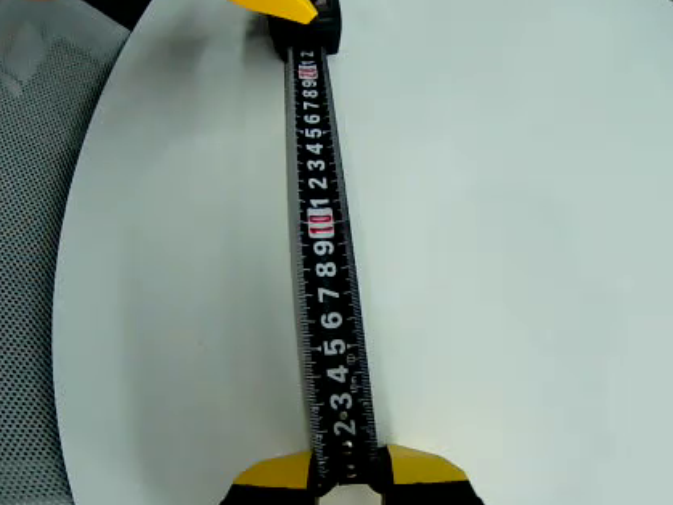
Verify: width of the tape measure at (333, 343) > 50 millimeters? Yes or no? No
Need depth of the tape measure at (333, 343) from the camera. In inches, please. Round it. 5
